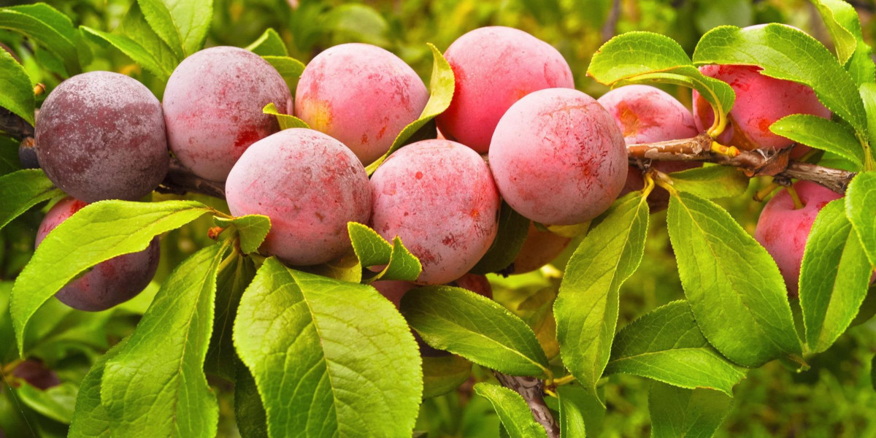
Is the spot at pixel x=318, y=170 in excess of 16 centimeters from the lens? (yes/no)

yes

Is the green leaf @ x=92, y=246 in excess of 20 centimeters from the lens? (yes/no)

yes

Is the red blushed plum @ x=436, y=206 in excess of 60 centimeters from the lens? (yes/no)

no

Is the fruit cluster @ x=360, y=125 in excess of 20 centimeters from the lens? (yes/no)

yes

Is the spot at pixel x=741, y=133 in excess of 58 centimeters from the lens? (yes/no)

no

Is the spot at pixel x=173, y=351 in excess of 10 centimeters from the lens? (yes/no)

yes

